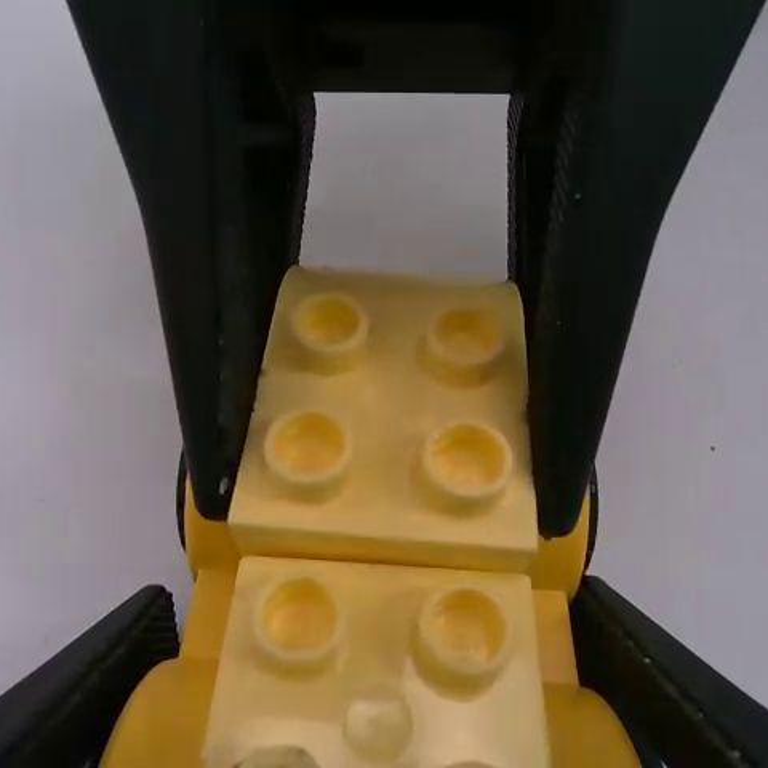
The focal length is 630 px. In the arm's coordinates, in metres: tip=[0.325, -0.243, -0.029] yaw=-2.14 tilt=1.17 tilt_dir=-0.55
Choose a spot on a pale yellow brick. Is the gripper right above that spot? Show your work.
Pale yellow brick: at (378, 687)
Going straight down, the gripper lands at: (368, 616)
Error right in the image ≈ 0.002 m
Error up in the image ≈ -0.020 m
Image right, in the arm's axes = (cos(yaw), sin(yaw)) = (cos(-2.14), sin(-2.14)) = (-0.539, -0.842)
Image up, in the arm's axes = (-sin(yaw), cos(yaw)) = (0.842, -0.539)
Move = error right × image right + error up × image up = 0.002 × (-0.539, -0.842) + (-0.020) × (0.842, -0.539) = (-0.018, 0.009) m
Goal = tip + move = (0.325, -0.243) + (-0.018, 0.009) = (0.307, -0.234) m
Length of the move = √((-0.018)² + 0.009²) = 0.02012 m
Lined up (within 0.02 m)? 0.02012 ≥ 0.02, so no
